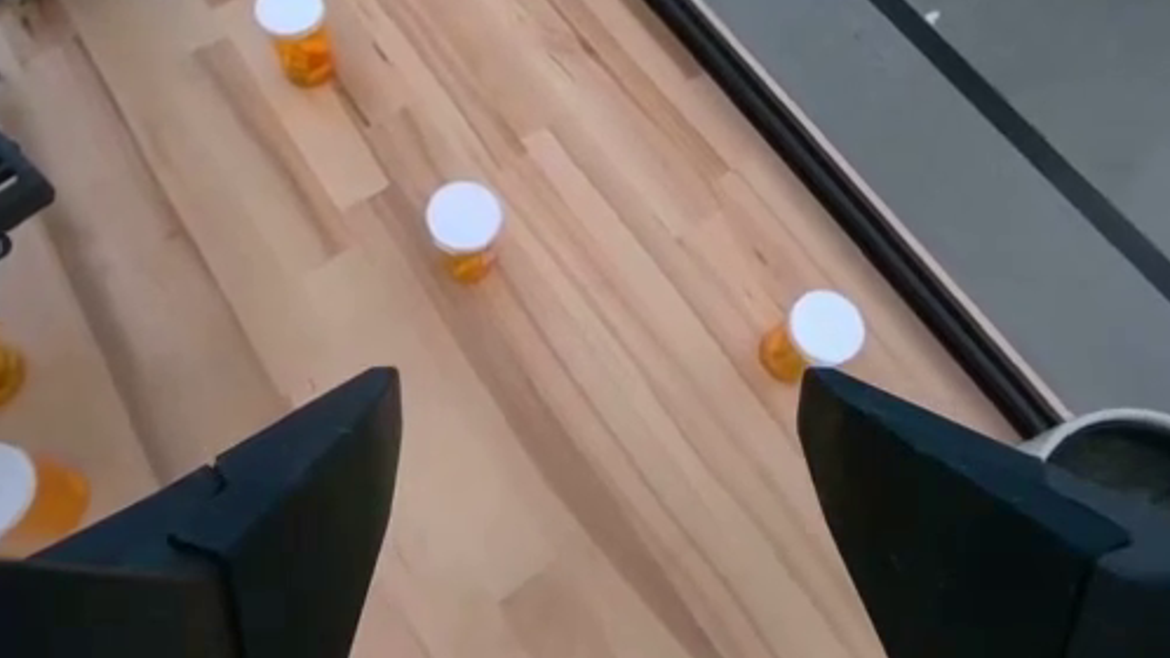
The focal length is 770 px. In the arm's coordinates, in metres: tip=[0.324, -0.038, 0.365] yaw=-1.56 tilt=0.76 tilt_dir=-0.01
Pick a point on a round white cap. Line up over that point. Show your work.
Round white cap: pixel (828, 330)
Going straight down, the gripper lands at: (540, 545)
Offset right in the picture ~ 0.167 m
Offset up in the picture ~ 0.117 m
Picture right, in the arm's axes = (cos(yaw), sin(yaw)) = (cos(-1.56), sin(-1.56)) = (0.011, -1.000)
Picture up, in the arm's axes = (-sin(yaw), cos(yaw)) = (1.000, 0.011)
Move = offset right * picture right + offset up * picture up = 0.167 * (0.011, -1.000) + 0.117 * (1.000, 0.011) = (0.119, -0.166) m
Goal = tip + move = (0.324, -0.038) + (0.119, -0.166) = (0.443, -0.204) m
Length of the move = sqrt(0.119**2 + (-0.166)**2) = 0.204 m
Already lined up (within 0.02 m)? 0.204 >= 0.02, so no
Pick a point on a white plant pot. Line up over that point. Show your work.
White plant pot: pixel (1150, 421)
Going straight down, the gripper lands at: (540, 545)
Offset right in the picture ~ 0.293 m
Offset up in the picture ~ 0.051 m
Picture right, in the arm's axes = (cos(yaw), sin(yaw)) = (cos(-1.56), sin(-1.56)) = (0.011, -1.000)
Picture up, in the arm's axes = (-sin(yaw), cos(yaw)) = (1.000, 0.011)
Move = offset right * picture right + offset up * picture up = 0.293 * (0.011, -1.000) + 0.051 * (1.000, 0.011) = (0.054, -0.292) m
Goal = tip + move = (0.324, -0.038) + (0.054, -0.292) = (0.378, -0.330) m
Length of the move = sqrt(0.054**2 + (-0.292)**2) = 0.297 m
Already lined up (within 0.02 m)? 0.297 >= 0.02, so no
